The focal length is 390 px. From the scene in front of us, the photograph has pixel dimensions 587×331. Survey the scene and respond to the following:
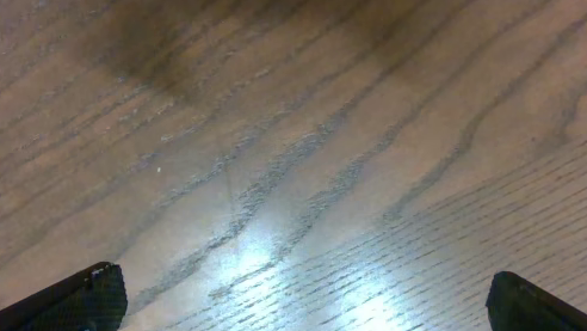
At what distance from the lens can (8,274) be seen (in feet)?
0.542

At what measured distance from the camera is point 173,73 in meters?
0.140

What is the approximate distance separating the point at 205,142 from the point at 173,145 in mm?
12

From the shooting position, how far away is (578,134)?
146 millimetres

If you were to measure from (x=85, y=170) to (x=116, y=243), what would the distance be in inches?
1.27

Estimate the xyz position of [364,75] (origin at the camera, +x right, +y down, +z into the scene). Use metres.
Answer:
(0.026, -0.033, 0.140)

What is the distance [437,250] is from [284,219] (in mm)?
65

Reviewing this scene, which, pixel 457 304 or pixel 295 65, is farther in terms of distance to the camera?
pixel 457 304

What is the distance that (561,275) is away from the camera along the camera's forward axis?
164 millimetres

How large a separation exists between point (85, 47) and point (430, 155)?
133 millimetres

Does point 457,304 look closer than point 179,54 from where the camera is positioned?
No

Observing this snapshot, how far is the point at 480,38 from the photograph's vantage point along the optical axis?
0.445 ft

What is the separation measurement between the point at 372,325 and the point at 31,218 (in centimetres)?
15.0

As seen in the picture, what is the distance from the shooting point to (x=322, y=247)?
161mm

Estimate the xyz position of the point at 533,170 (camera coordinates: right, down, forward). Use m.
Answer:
(0.095, 0.002, 0.150)

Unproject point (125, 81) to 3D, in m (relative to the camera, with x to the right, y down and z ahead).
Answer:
(-0.061, -0.030, 0.141)

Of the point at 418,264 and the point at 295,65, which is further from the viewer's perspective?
the point at 418,264

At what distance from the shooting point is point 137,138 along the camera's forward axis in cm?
14.7

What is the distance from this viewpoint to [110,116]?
0.145 meters

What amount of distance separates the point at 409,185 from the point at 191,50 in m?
0.097

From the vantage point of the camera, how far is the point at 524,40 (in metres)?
0.136
